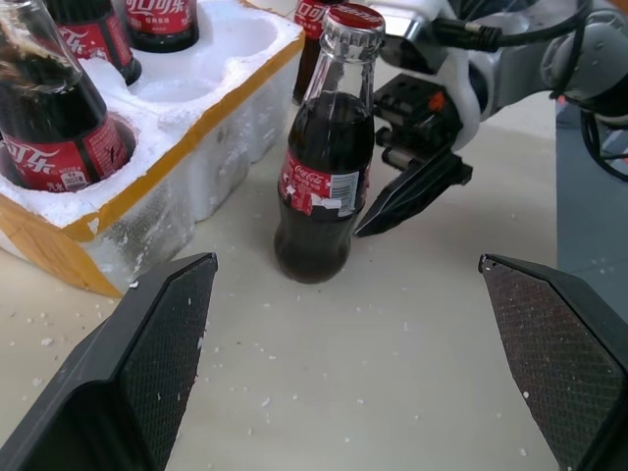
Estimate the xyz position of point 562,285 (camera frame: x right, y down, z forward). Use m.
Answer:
(0.048, 0.009, 0.074)

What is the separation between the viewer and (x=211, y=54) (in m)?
0.32

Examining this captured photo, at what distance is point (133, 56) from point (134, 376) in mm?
321

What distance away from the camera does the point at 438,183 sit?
0.24m

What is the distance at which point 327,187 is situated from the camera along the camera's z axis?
21.0 cm

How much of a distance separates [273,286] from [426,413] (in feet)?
0.42

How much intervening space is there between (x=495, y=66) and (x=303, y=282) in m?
0.19

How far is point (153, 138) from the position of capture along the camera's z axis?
219 mm

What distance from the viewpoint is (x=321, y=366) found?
24.5 centimetres

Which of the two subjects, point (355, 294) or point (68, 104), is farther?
point (355, 294)

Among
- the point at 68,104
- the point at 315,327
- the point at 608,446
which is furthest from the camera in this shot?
the point at 315,327

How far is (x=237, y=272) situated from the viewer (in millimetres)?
280

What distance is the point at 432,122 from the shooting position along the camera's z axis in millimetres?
237

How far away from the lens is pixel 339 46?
0.17 m

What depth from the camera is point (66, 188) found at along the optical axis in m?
0.20

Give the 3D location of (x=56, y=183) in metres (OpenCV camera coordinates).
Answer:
(-0.131, -0.027, 0.195)

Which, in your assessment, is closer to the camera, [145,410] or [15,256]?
[145,410]

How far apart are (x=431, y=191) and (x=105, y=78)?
0.711 feet

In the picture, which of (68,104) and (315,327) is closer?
(68,104)

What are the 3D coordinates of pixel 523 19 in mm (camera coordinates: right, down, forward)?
(133, -139, 244)

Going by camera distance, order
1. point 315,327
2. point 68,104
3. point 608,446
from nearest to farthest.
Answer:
point 608,446, point 68,104, point 315,327

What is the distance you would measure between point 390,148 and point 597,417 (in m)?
0.23

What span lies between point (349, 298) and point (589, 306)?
21.3 centimetres
